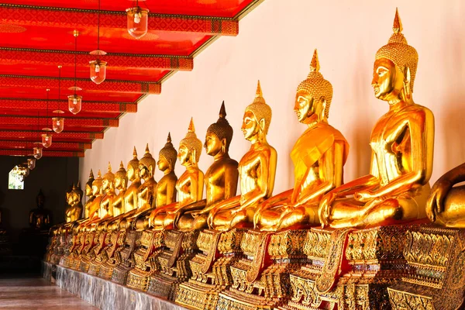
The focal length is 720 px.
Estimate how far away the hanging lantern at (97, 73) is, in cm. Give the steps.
Endpoints: (97, 59), (97, 84)
Real size ~ 24.1 cm
Apparent size = 84 - 59 = 25 px
Distance = focal length * real size / apparent size = 720 * 24.1 / 25 = 694.1 cm
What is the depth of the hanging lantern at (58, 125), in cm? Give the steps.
Endpoints: (58, 117), (58, 133)
Real size ~ 22.7 cm
Apparent size = 133 - 117 = 16 px
Distance = focal length * real size / apparent size = 720 * 22.7 / 16 = 1021.5 cm
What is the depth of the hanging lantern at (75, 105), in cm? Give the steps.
Endpoints: (74, 94), (74, 114)
Real size ~ 23.9 cm
Apparent size = 114 - 94 = 20 px
Distance = focal length * real size / apparent size = 720 * 23.9 / 20 = 860.4 cm
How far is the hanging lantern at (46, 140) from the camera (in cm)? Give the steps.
Endpoints: (46, 133), (46, 148)
Real size ~ 22.6 cm
Apparent size = 148 - 133 = 15 px
Distance = focal length * real size / apparent size = 720 * 22.6 / 15 = 1084.8 cm
